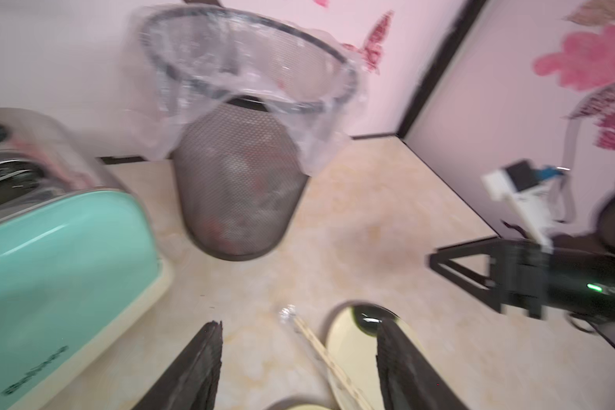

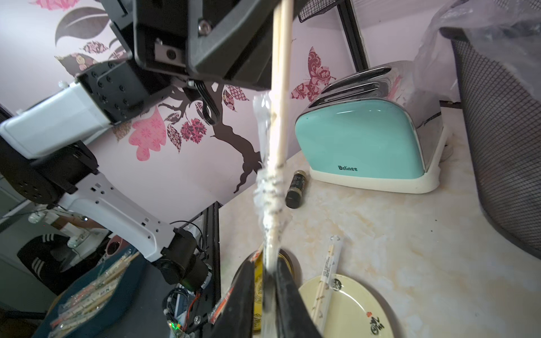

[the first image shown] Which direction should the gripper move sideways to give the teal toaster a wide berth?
right
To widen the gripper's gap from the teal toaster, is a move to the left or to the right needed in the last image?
left
